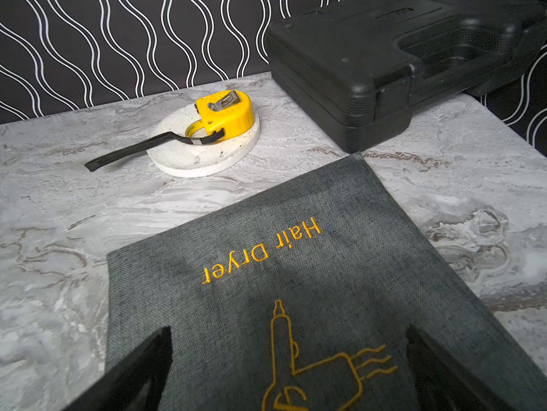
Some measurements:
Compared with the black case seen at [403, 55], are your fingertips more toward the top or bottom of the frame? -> bottom
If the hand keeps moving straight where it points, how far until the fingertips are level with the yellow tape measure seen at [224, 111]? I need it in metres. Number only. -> 0.20
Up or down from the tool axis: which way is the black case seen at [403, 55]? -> up
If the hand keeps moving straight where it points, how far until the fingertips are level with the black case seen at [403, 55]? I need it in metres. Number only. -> 0.17
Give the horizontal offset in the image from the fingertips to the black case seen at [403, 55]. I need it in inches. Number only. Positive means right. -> 4
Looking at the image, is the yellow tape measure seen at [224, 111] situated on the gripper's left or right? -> left
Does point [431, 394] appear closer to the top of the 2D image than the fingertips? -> no
